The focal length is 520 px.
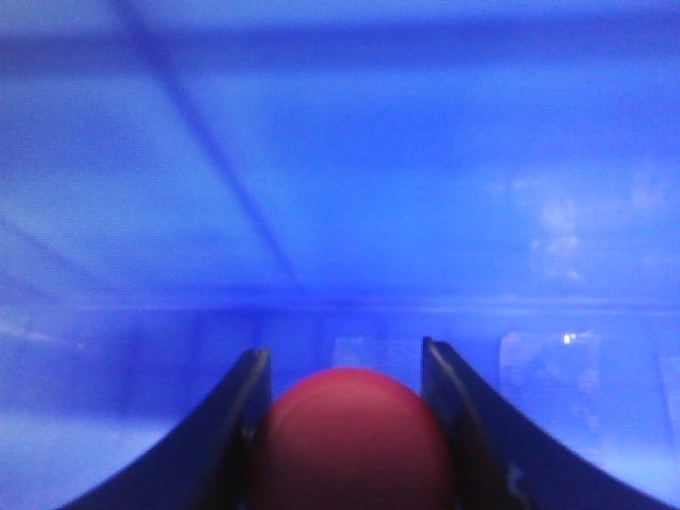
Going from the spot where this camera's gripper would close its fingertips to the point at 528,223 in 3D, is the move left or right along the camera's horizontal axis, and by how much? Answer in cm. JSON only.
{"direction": "right", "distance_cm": 4.0}

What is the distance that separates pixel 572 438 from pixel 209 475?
0.126 metres

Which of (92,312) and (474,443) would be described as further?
(92,312)

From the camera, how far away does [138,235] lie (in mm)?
135

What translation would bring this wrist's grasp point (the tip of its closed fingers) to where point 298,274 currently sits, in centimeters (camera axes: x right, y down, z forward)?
(-1.4, -2.3, 3.7)

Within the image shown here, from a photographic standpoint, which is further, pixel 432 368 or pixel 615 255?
pixel 615 255

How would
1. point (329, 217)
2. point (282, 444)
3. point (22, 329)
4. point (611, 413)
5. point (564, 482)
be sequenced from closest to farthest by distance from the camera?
1. point (564, 482)
2. point (282, 444)
3. point (329, 217)
4. point (611, 413)
5. point (22, 329)

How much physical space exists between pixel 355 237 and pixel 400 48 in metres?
0.062

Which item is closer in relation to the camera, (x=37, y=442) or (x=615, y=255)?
(x=615, y=255)

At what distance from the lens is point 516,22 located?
0.066 meters

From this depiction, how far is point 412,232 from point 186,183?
0.052 m

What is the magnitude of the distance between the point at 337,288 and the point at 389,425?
3.11 inches

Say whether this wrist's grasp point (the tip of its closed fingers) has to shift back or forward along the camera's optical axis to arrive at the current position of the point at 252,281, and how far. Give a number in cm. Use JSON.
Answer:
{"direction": "forward", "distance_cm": 4.4}

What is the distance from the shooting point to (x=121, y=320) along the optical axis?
18.5 cm

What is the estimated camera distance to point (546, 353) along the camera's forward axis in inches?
6.59

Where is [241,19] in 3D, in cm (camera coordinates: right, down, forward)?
(-1.4, -3.0, 7.0)

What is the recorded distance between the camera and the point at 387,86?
7.9cm

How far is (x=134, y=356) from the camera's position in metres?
0.180

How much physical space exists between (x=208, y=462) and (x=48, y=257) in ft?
0.357

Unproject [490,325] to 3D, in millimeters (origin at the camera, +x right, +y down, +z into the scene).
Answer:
(48, 27, 171)

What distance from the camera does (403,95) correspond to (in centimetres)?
8.0

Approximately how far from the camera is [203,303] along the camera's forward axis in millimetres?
183

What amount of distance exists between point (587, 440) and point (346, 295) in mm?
84

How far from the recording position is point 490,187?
4.06 inches

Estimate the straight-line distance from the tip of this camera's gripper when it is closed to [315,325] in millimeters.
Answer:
61

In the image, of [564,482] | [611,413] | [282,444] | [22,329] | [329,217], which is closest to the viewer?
[564,482]

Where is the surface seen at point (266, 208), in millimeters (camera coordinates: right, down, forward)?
(-18, -8, 117)
